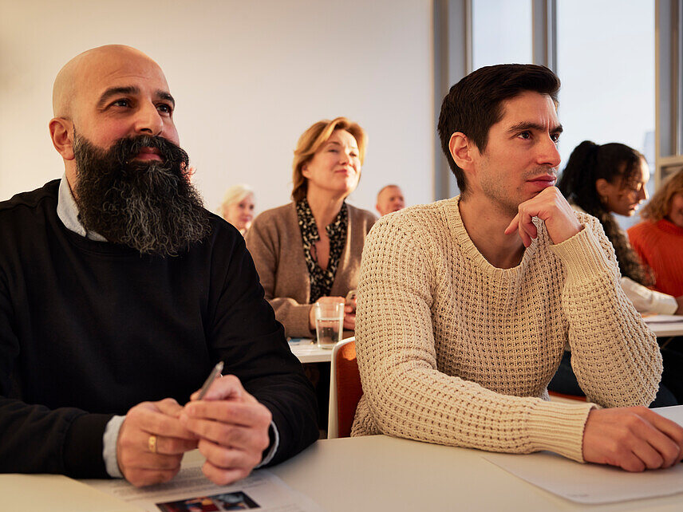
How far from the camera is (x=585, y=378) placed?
4.97ft

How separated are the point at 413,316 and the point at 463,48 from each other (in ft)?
20.7

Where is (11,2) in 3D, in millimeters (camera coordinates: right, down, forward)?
(-2819, -2165, 5837)

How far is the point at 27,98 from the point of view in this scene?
19.3ft

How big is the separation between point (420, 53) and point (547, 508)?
6838mm

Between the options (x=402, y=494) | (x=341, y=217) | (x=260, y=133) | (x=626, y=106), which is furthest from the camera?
(x=260, y=133)

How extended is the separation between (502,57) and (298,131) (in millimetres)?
2049

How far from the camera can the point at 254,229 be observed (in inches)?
123

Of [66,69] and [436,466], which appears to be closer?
[436,466]

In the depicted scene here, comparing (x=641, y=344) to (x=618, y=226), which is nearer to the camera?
(x=641, y=344)

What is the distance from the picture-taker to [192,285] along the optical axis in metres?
1.39

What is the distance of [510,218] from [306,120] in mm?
5423

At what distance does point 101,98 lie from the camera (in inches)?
58.0

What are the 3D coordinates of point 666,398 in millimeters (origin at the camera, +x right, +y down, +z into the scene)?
(1257, 551, 2764)

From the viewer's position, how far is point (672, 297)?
136 inches

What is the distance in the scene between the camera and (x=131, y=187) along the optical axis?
1448 mm

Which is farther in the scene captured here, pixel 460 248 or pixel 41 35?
pixel 41 35

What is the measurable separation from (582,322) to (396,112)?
5.92 m

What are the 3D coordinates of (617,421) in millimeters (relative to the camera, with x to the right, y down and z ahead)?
(410, 246, 1056)

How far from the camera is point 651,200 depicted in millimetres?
4051

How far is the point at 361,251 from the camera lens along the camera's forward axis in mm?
3191

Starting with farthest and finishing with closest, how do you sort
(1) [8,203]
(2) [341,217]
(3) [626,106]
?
1. (3) [626,106]
2. (2) [341,217]
3. (1) [8,203]

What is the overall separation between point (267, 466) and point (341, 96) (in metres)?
6.21
